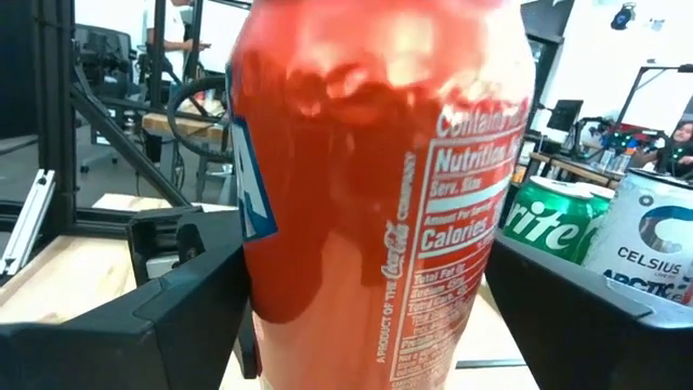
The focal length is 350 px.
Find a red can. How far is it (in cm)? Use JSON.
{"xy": [381, 87], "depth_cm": 5.7}
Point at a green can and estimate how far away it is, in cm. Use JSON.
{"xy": [549, 216], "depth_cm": 30.8}
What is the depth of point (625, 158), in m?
3.233
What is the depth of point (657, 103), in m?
3.416
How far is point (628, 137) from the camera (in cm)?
338.9
